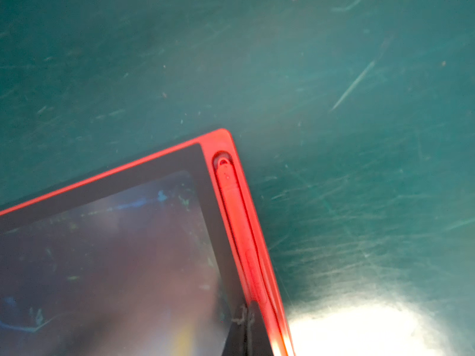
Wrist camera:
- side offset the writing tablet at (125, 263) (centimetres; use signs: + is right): -6
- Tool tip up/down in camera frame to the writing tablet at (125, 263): up
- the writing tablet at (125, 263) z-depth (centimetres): 10
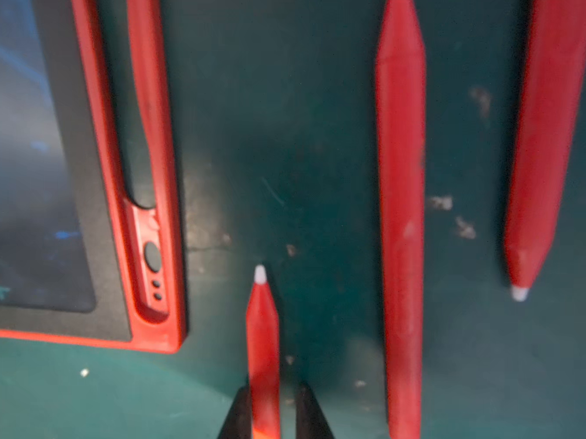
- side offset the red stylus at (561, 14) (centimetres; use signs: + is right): +5
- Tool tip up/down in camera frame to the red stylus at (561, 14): up
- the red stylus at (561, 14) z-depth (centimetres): 5
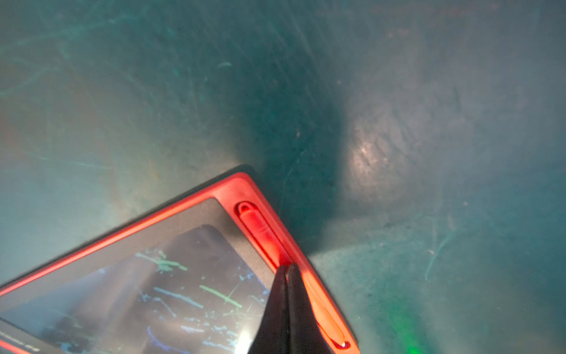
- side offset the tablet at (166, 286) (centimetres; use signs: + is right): -6
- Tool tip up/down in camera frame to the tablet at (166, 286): down
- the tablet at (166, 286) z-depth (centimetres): 11
